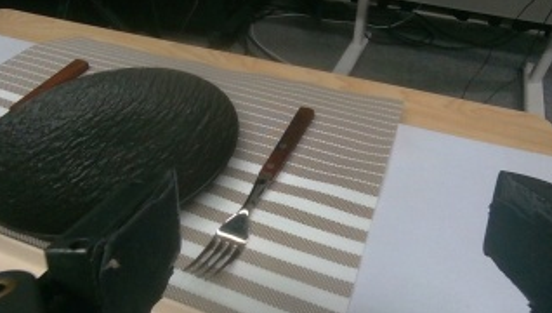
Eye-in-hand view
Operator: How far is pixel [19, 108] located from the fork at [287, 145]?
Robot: 243 millimeters or so.
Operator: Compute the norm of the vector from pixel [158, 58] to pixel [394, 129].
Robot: About 301 millimeters.
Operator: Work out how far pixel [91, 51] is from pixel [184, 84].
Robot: Around 179 millimeters, point to point.
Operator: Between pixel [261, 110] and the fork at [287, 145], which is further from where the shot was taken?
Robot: It's pixel [261, 110].
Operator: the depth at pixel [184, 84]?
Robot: Somewhere near 381 millimeters.
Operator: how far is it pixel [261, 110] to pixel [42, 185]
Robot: I get 200 millimeters.
